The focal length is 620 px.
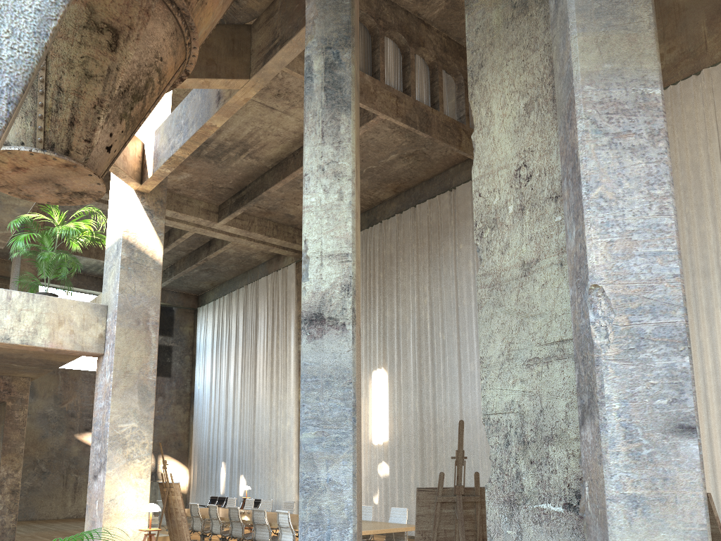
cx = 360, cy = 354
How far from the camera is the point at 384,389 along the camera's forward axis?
660 inches

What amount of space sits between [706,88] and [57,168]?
36.8 ft

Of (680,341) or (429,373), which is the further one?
(429,373)

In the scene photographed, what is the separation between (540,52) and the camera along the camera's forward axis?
3475 mm

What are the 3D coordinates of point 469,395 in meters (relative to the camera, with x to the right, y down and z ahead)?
(2.54, 0.96, 14.43)

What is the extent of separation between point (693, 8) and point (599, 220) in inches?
481

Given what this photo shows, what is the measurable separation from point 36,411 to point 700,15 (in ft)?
75.8

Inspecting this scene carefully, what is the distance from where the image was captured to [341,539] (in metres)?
3.40

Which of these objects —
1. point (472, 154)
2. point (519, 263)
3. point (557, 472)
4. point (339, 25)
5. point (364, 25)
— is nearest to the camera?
point (557, 472)

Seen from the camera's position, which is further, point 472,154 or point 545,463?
point 472,154

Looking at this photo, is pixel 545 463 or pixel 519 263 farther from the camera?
pixel 519 263

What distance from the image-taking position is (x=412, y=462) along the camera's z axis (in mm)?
15606

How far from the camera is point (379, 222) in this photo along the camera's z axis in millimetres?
17825

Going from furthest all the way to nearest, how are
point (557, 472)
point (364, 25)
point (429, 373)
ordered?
point (429, 373), point (364, 25), point (557, 472)

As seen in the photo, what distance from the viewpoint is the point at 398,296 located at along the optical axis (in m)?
16.8

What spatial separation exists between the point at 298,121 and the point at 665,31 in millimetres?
7547

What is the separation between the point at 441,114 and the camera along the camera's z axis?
45.0ft

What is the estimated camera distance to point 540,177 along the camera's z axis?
11.1 ft

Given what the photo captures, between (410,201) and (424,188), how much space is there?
1.89 ft

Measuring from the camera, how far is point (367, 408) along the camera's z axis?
17.3 metres

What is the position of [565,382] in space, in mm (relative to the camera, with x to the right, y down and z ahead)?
(1033, 140, 3113)

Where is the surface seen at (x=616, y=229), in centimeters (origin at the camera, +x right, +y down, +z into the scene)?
(92, -45, 223)

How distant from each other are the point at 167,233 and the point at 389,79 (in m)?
9.83
